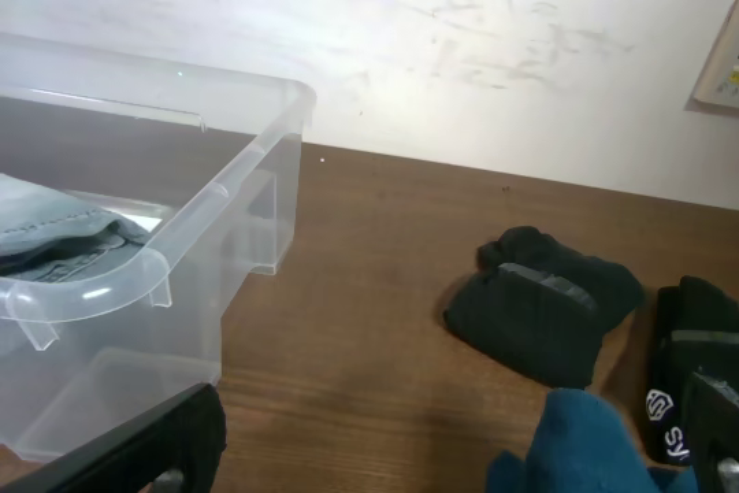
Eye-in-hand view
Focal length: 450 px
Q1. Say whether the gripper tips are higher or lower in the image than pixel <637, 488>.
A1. higher

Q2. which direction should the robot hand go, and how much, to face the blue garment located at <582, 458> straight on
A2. right: 0.052 m, then down: 0.062 m

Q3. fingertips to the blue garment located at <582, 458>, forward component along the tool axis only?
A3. around 0.039 m

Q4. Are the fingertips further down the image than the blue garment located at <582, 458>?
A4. no

